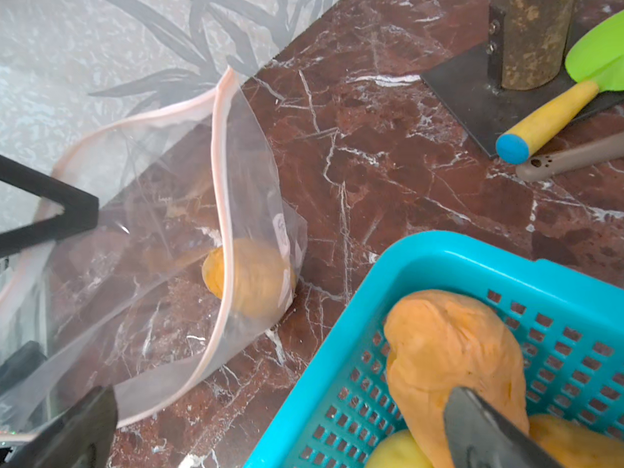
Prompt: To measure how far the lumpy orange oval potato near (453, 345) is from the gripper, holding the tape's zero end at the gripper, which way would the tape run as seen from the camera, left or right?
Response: right

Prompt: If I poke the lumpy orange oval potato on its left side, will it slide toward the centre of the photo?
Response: no

